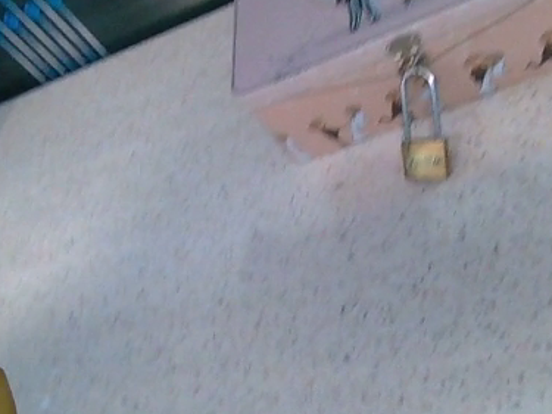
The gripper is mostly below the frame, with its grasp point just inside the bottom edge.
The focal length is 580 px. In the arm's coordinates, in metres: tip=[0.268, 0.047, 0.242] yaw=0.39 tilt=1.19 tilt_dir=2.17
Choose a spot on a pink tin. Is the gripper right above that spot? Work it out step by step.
Pink tin: pixel (405, 13)
Where the gripper would land: below the image
Error right in the image ≈ 0.007 m
Error up in the image ≈ 0.277 m
Image right, in the arm's axes = (cos(yaw), sin(yaw)) = (cos(0.39), sin(0.39)) = (0.925, 0.380)
Image up, in the arm's axes = (-sin(yaw), cos(yaw)) = (-0.380, 0.925)
Move = error right × image right + error up × image up = 0.007 × (0.925, 0.380) + 0.277 × (-0.380, 0.925) = (-0.099, 0.259) m
Target = tip + move = (0.268, 0.047) + (-0.099, 0.259) = (0.169, 0.306) m
Distance to move = √((-0.099)² + 0.259²) = 0.277 m
Lined up (within 0.02 m)? 0.277 ≥ 0.02, so no
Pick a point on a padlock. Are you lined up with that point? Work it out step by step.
Padlock: pixel (424, 153)
Where the gripper would land: below the image
Error right in the image ≈ -0.011 m
Error up in the image ≈ 0.220 m
Image right, in the arm's axes = (cos(yaw), sin(yaw)) = (cos(0.39), sin(0.39)) = (0.925, 0.380)
Image up, in the arm's axes = (-sin(yaw), cos(yaw)) = (-0.380, 0.925)
Move = error right × image right + error up × image up = -0.011 × (0.925, 0.380) + 0.220 × (-0.380, 0.925) = (-0.094, 0.199) m
Target = tip + move = (0.268, 0.047) + (-0.094, 0.199) = (0.174, 0.246) m
Distance to move = √((-0.094)² + 0.199²) = 0.220 m
Lined up (within 0.02 m)? 0.220 ≥ 0.02, so no
